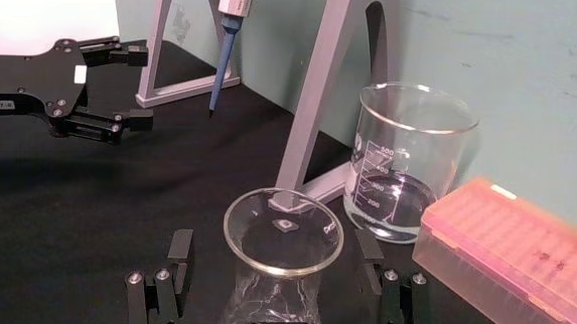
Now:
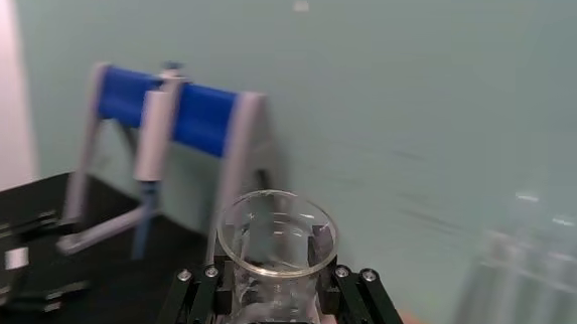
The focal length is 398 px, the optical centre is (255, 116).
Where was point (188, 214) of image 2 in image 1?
[271, 84]
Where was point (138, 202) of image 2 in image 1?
[217, 71]
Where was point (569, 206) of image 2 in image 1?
out of view
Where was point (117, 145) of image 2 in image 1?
[199, 8]
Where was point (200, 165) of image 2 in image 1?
[291, 25]
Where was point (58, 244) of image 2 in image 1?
[134, 96]
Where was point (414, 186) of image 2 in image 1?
out of view
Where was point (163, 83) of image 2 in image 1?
out of view
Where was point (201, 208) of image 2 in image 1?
[286, 77]
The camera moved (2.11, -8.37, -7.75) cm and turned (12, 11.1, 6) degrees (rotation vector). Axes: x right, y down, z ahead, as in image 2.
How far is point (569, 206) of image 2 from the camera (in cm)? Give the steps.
Match in image 1: out of view, so can't triangulate
Depth by eye ~ 31.4 cm
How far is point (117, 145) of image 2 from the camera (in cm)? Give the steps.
Match in image 1: (199, 8)
Lens distortion: small
Without the rotation = (199, 8) rotated by (-12, -11.1, -6) degrees = (113, 101)
Parallax in y = 101 - 145 = -44 px
Pixels from centre = 101 - 116 = -15 px
Depth = (focal length * move down - pixels from centre * move ahead) / parallax = (398 * (-8.37) - (-15) * (-7.75)) / (-44) = (-3331.26 - 116.25) / (-44) = -3447.51 / (-44) = 78.4 cm
